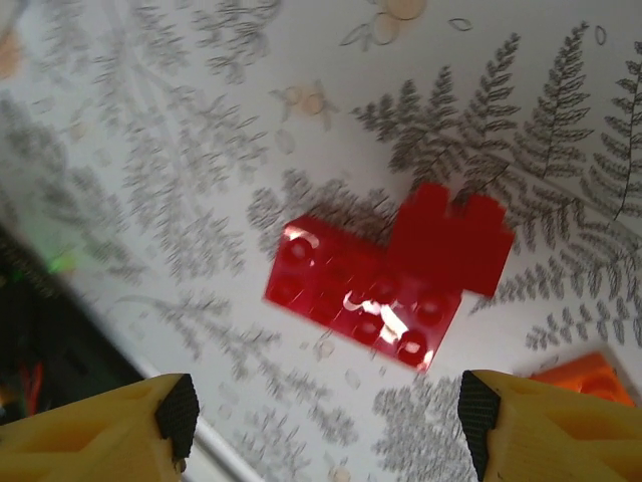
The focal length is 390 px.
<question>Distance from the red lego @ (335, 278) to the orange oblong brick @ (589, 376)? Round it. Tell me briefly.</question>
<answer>Looks like 9 cm.</answer>
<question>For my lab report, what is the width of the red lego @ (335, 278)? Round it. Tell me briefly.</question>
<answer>Maybe 3 cm.</answer>
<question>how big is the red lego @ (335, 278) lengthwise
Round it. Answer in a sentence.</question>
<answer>I'd say 6 cm.</answer>
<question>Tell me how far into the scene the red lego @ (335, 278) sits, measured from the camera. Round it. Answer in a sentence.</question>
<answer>That's 13 cm.</answer>
